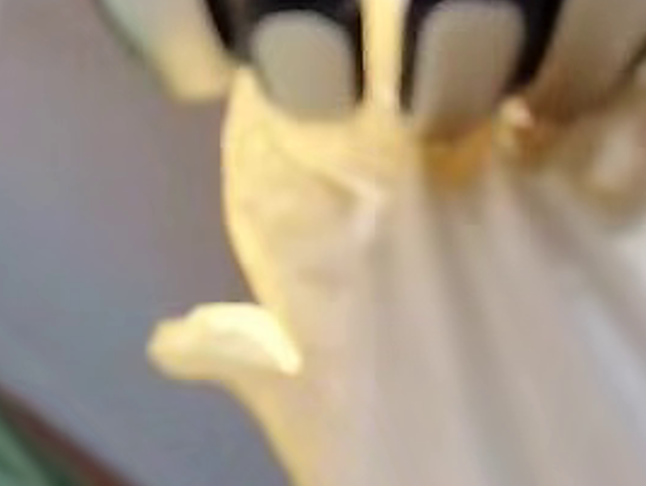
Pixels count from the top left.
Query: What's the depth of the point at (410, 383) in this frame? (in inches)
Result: ~3.7 inches
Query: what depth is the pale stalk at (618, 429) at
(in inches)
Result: ~3.1 inches
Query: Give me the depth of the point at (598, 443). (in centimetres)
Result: ~7.9 centimetres
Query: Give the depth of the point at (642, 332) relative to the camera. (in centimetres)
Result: ~8.8 centimetres
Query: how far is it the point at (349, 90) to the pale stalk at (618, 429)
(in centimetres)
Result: ~5.3 centimetres
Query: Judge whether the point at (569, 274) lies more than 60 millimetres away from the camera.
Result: yes
